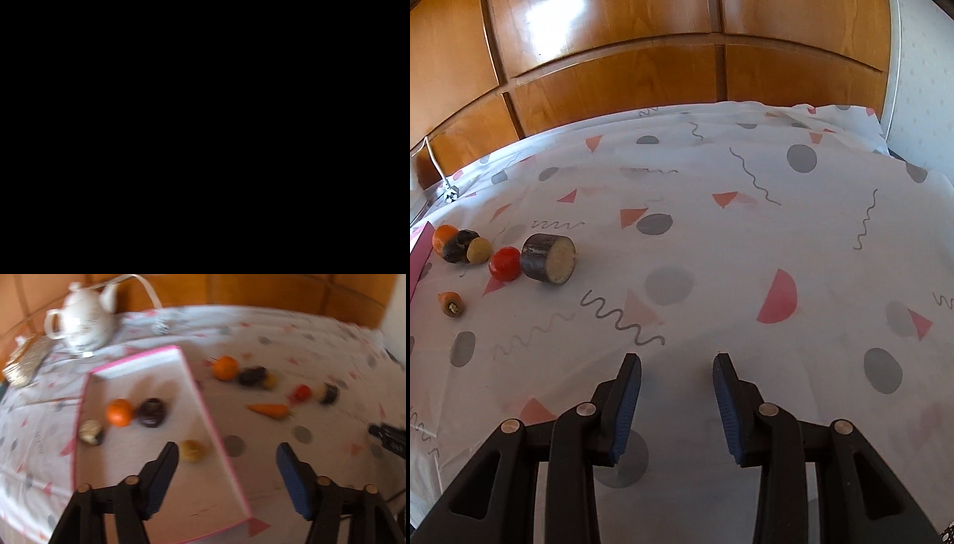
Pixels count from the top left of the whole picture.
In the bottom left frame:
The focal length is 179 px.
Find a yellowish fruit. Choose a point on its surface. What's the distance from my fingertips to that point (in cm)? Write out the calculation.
Where the fingertips would meet: pixel (226, 443), depth ≈ 13.1 cm
Yellowish fruit: pixel (193, 451), depth ≈ 18.6 cm
Forward = object depth - fingertip depth = 18.6 - 13.1 = 5.5 cm
Right of the fingertips ≈ -3.5 cm
Down from the fingertips ≈ 2.3 cm
Total distance = √(forward² + right² + down²) = √(5.5² + (-3.5)² + 2.3²) = 6.9 cm
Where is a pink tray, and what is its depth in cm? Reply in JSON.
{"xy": [217, 439], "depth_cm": 18.9}
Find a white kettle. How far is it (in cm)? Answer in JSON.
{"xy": [83, 327], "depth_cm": 29.9}
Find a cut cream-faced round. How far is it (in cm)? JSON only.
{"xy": [91, 432], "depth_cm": 18.6}
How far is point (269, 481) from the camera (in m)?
0.189
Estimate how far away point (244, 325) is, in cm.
40.2
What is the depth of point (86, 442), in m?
0.194
